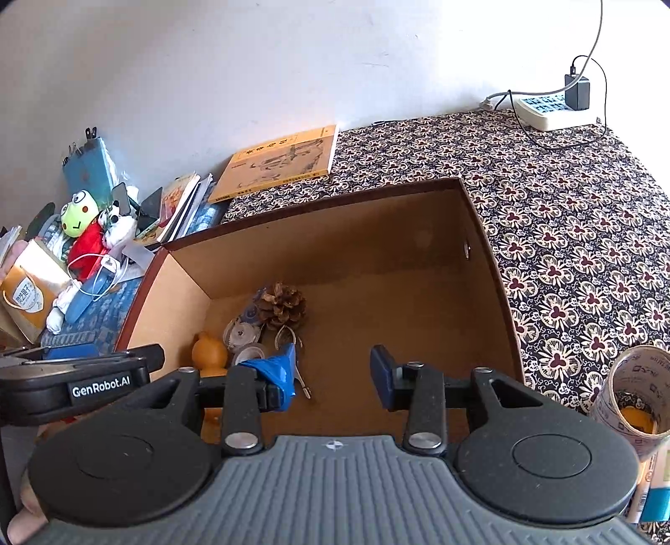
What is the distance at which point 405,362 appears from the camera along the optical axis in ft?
0.855

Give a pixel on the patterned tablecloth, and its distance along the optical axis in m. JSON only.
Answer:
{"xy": [565, 218], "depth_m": 0.297}

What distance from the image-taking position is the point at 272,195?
50.7 cm

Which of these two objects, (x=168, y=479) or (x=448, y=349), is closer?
(x=168, y=479)

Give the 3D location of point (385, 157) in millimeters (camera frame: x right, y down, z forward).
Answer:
(81, -195, 484)

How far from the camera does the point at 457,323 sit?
26.7 centimetres

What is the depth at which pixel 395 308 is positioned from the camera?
0.298 metres

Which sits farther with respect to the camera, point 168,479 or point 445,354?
point 445,354

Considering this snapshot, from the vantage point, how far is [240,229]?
290 mm

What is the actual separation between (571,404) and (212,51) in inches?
30.30

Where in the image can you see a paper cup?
[632, 394]

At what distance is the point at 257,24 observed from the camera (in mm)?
433

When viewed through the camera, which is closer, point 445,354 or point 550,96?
point 445,354

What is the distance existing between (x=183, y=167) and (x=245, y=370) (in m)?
0.764

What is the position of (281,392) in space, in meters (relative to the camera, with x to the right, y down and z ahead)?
(-0.017, 0.036, 0.092)

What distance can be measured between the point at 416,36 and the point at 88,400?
64.5cm

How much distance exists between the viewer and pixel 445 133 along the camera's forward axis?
48.4 centimetres

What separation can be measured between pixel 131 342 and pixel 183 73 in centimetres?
57.5

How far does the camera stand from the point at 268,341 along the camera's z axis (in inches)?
12.31
